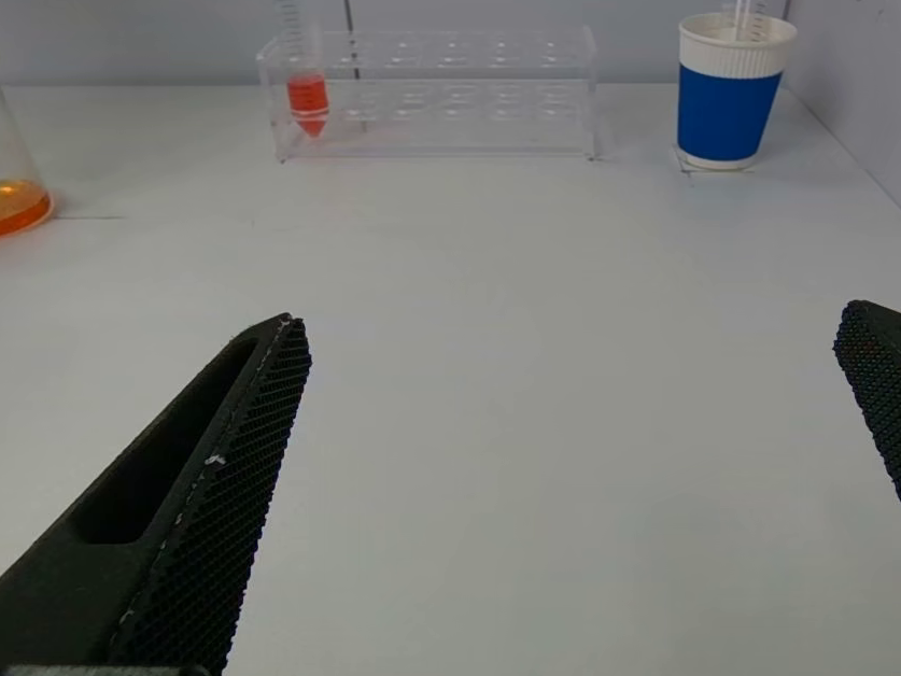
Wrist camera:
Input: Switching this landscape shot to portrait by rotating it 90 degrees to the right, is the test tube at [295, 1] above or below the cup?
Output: above
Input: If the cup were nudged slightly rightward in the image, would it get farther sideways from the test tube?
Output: yes
